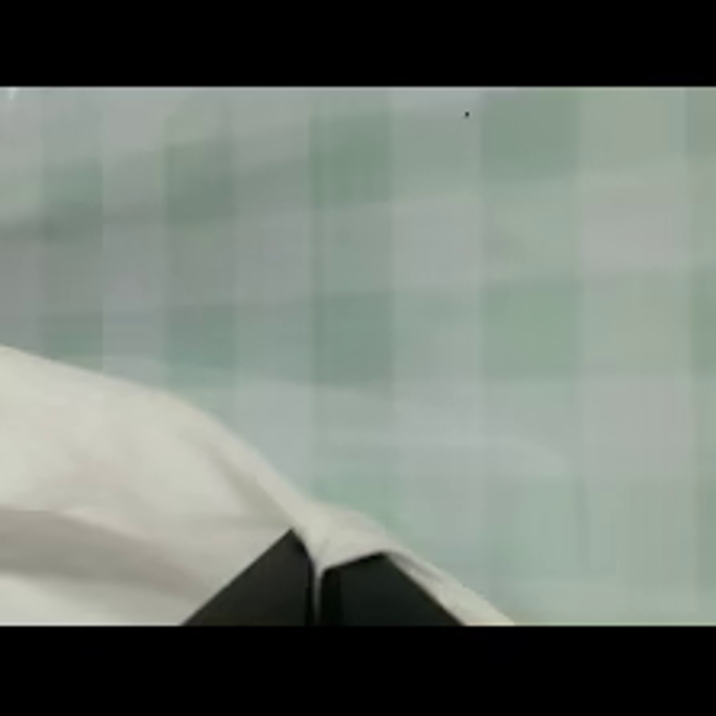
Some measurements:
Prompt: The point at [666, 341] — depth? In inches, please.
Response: 11.4 inches

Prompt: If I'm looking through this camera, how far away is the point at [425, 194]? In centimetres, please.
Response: 32.4 centimetres

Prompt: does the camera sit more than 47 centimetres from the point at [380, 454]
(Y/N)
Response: N

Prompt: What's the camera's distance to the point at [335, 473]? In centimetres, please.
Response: 33.1 centimetres

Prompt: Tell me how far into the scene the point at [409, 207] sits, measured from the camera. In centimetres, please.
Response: 32.7 centimetres

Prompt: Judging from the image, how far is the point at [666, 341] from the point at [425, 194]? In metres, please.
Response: 0.115 metres

